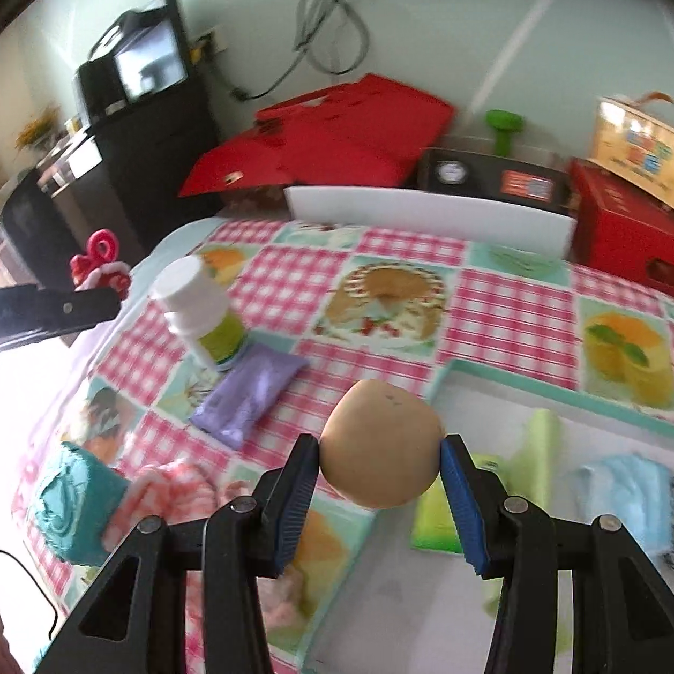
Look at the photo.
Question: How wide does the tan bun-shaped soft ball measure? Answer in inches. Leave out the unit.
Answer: 1.8

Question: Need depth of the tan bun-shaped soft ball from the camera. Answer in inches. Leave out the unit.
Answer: 4.4

